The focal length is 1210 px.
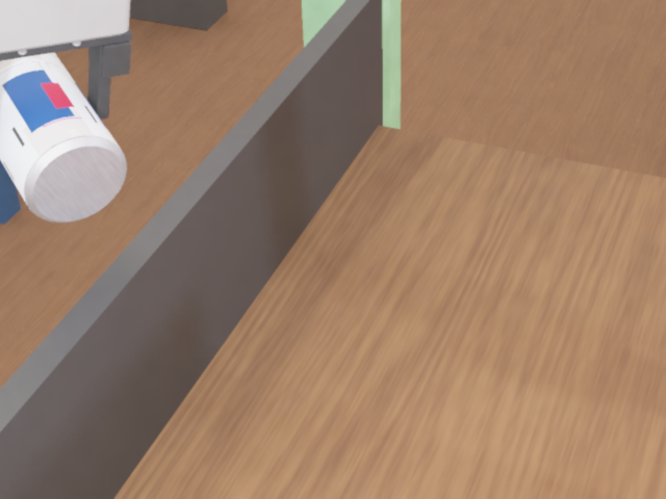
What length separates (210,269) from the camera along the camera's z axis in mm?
886

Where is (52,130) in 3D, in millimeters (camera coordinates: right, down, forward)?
(-168, -71, 734)

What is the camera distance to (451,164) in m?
1.131

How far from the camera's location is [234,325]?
0.951 m

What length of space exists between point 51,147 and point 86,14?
0.082 m

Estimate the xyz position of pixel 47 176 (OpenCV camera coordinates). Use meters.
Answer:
(-0.171, -0.044, 0.732)

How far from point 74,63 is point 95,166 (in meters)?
2.198

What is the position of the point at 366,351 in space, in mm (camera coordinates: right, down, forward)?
(26, 78, 925)

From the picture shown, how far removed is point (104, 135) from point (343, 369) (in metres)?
0.273

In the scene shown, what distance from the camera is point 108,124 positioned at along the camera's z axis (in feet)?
8.647

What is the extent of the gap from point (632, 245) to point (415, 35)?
1978 mm

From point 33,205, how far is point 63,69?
0.350 feet

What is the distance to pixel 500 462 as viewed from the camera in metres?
0.830

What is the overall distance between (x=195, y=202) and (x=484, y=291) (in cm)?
26.6

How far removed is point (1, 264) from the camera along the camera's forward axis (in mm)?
2243

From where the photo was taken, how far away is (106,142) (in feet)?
2.434

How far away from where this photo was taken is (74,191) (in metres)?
0.751

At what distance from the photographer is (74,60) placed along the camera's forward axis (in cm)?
287.3
